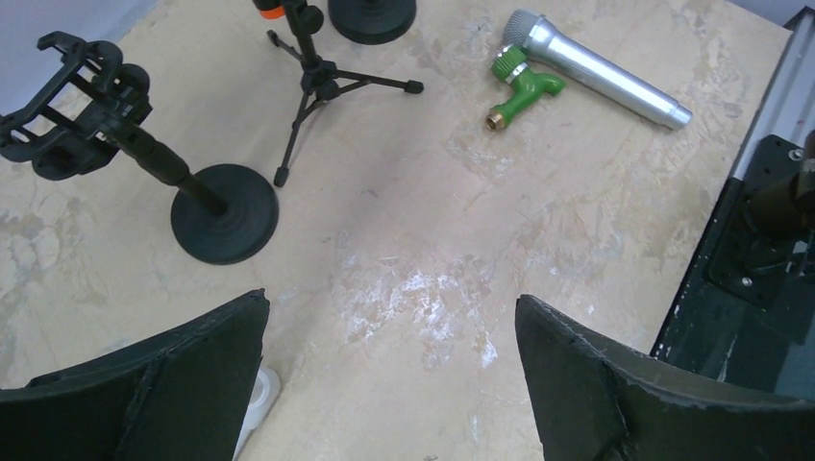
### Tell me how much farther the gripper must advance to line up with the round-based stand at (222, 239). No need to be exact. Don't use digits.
twenty centimetres

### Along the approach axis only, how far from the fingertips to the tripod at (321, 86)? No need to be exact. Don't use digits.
thirty-one centimetres

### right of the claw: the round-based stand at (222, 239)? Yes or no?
no

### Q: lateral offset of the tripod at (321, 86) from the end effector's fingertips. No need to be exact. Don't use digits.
left nine centimetres

